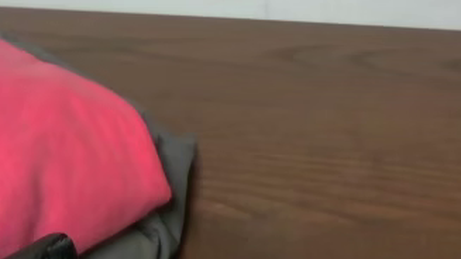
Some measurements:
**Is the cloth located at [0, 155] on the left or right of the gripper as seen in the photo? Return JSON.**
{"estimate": "left"}

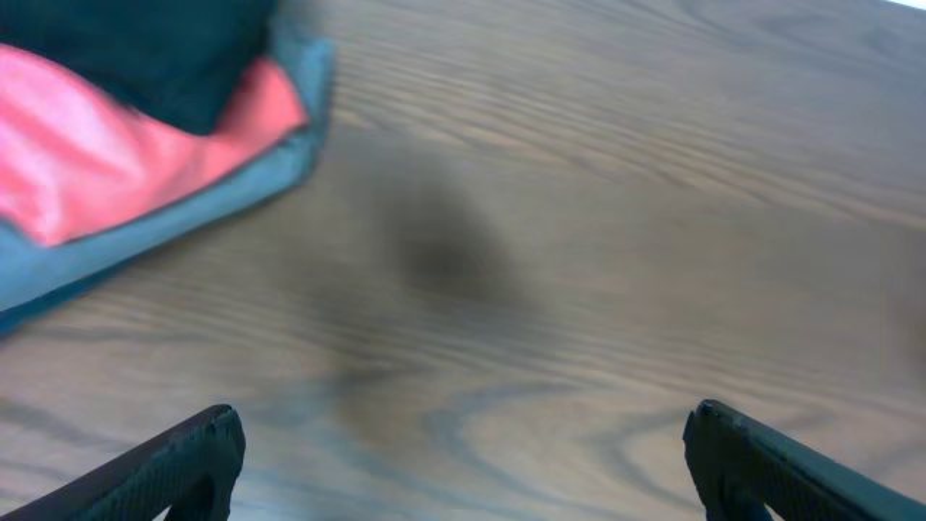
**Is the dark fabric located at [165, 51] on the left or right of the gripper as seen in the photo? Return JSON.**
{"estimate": "left"}

